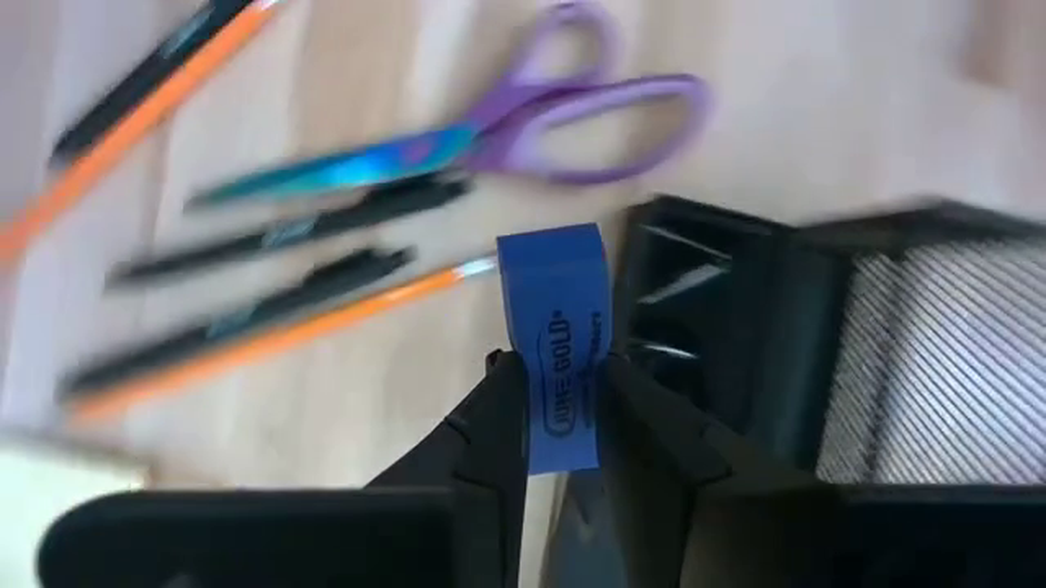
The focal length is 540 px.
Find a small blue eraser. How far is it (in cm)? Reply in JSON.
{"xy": [553, 340], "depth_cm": 9.9}
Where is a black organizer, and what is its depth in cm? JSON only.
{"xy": [818, 334], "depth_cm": 20.0}
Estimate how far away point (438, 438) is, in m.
0.069
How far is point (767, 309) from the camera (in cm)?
19.8
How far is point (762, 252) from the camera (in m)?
0.199
